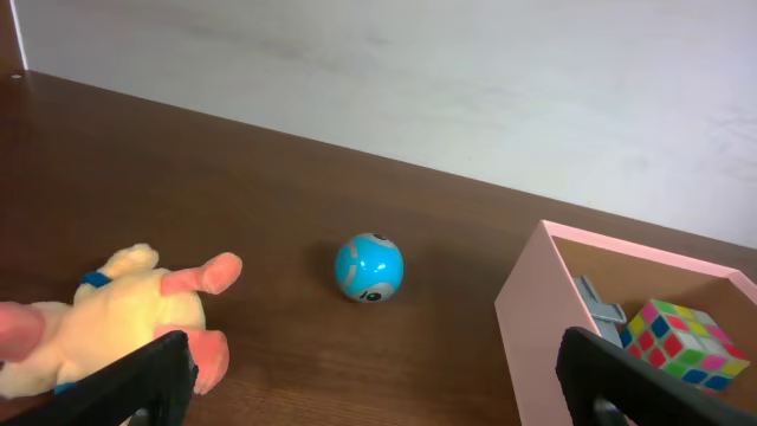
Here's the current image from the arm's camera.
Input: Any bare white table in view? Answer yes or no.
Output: No
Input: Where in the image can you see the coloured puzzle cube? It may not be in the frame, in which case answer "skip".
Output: <679, 343>
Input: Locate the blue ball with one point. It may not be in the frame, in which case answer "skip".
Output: <369, 266>
